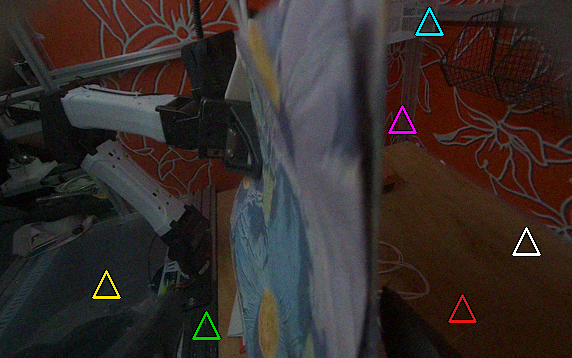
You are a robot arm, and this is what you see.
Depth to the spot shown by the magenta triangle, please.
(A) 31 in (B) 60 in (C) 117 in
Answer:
A
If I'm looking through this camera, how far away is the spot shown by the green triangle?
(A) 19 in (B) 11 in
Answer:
A
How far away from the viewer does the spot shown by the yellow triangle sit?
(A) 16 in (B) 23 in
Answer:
B
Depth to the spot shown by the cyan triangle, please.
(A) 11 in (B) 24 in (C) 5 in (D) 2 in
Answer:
B
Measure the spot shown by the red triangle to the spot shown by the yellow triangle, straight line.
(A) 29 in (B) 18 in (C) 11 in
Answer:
A
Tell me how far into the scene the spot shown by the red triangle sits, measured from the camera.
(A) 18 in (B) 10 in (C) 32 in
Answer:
A
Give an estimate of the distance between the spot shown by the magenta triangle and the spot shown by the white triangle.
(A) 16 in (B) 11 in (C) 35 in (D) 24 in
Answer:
A
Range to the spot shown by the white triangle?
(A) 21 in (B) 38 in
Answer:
A
